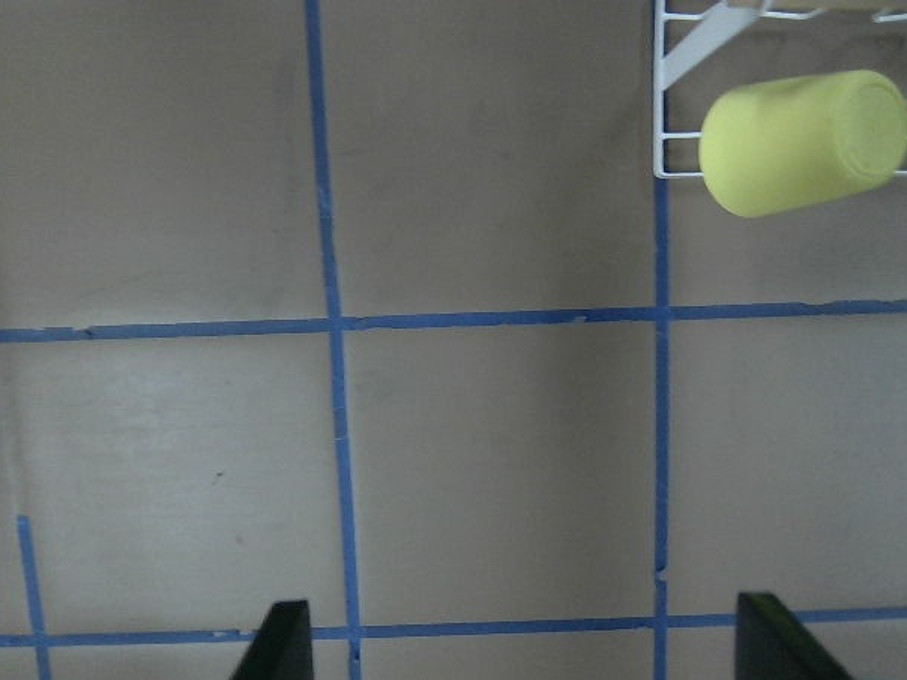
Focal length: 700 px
Prompt: Determine if the end effector, advanced 0.7 m along its pointing direction, would still be short of the rack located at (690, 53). Answer yes or no.
Response: No

Prompt: Compute the lateral displacement of the rack from the center of the fingertips. (Unit: metres)
Response: right: 0.120

